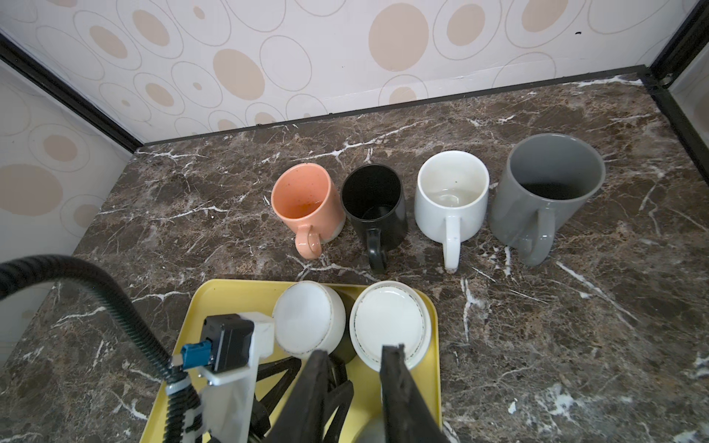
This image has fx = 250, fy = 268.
Relative to the yellow tray at pixel <220, 296>, is the gripper on the right?
(1) Yes
(2) No
1
In image terms, is the needed movement of the orange mug at pixel <306, 203> to the left or to the right to align it with the gripper?
(1) left
(2) right
2
The black mug at pixel <372, 188> is where the yellow tray at pixel <220, 296> has to end up. Which way does it move, left or right?
(1) left
(2) right
2
Horizontally in the photo, is the path from the grey mug at pixel <555, 170> to the black mug at pixel <372, 188> to the right or to the left?
(1) right
(2) left
2
The white mug at pixel <454, 177>: which way does the orange mug at pixel <306, 203> have to move to get there, right or left?
(1) left
(2) right
2
